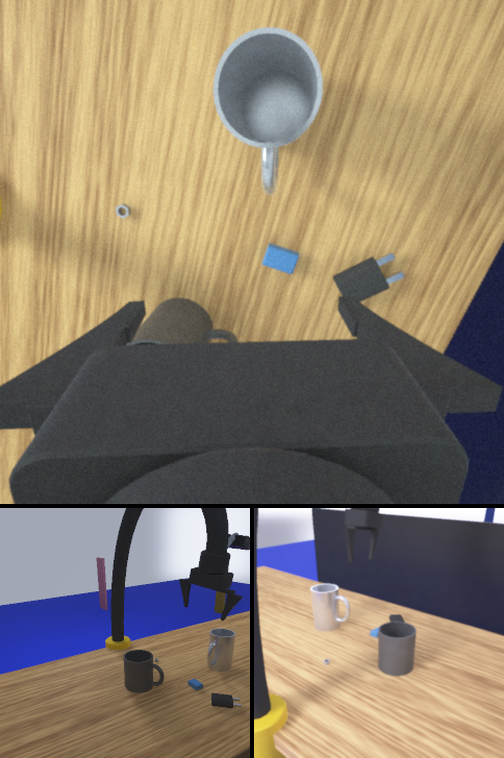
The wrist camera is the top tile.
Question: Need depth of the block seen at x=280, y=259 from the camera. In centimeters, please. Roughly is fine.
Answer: approx. 33 cm

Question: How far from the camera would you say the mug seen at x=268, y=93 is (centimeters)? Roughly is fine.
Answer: approx. 30 cm

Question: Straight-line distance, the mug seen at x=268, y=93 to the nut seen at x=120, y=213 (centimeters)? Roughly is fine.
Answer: approx. 19 cm

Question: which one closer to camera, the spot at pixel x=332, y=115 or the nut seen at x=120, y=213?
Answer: the spot at pixel x=332, y=115

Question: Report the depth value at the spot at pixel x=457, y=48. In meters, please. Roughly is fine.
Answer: approx. 0.27 m

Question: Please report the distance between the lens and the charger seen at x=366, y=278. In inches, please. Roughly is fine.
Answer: approx. 13 in

